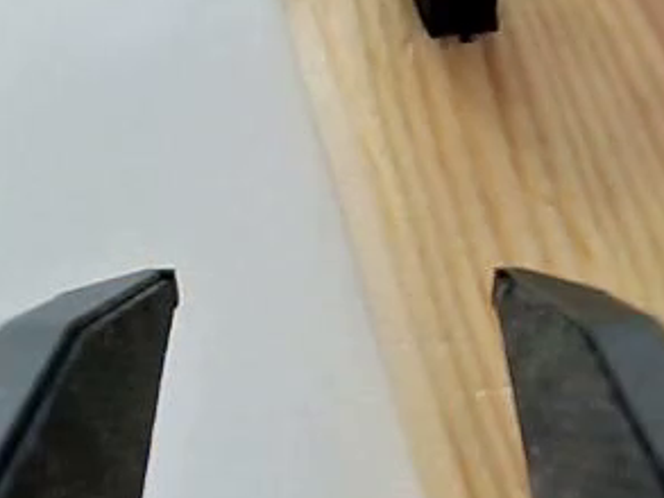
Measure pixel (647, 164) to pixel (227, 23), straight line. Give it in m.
About 0.096m.

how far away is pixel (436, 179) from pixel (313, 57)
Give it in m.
About 0.039m.

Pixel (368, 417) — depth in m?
About 0.122m.

